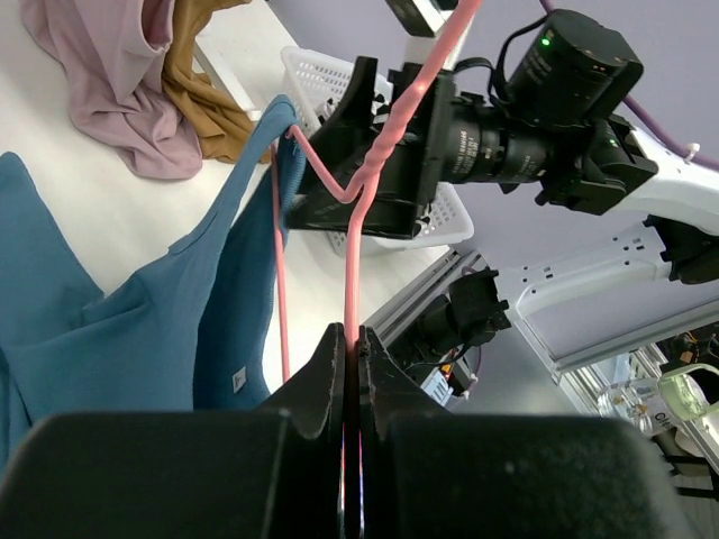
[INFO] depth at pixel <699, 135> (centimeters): 64.3
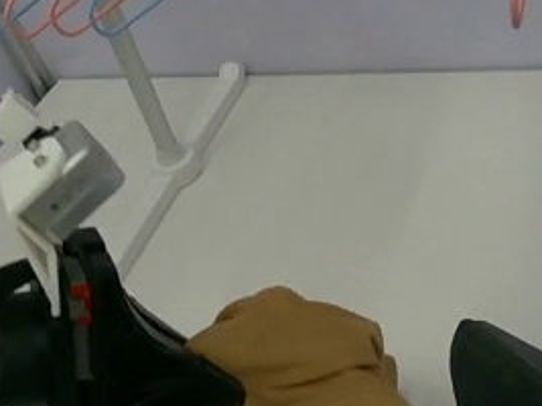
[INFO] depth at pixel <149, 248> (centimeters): 86.0
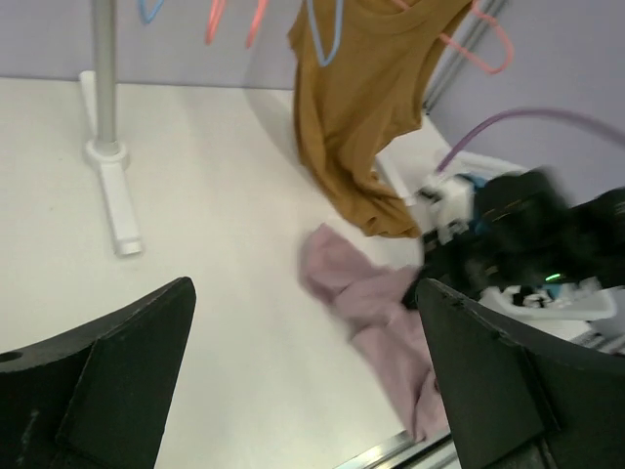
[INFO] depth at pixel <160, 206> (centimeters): 56.4
